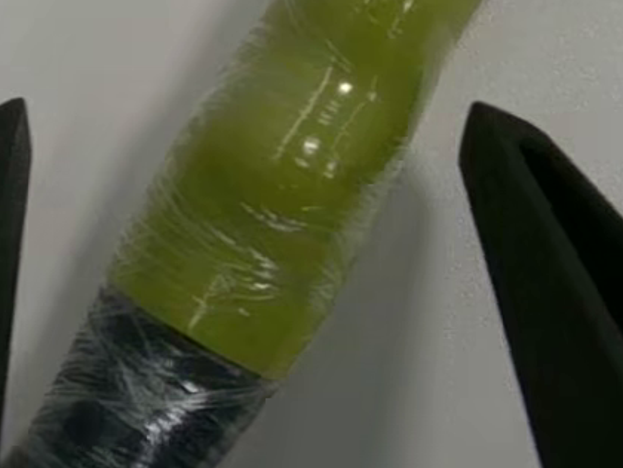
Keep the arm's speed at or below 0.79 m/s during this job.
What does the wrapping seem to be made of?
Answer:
Clear plastic film
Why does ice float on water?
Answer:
Ice floats because it is less dense than liquid water.
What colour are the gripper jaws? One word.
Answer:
Black
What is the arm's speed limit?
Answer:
0.79 m/s
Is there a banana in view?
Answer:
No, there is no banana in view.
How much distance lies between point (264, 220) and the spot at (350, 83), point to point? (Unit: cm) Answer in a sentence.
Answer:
The actual distance between point (264, 220) and the spot at (350, 83) is close to 2.1 cm.
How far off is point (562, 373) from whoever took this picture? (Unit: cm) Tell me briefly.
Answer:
The z-distance from the camera to point (562, 373) is 10.3 cm.
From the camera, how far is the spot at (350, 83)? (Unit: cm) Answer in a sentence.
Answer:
The camera is separated from the spot at (350, 83) by 12.4 cm.
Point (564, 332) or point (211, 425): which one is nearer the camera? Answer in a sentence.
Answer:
In this photo, of point (564, 332) and point (211, 425), the one closer to the camera is point (564, 332).
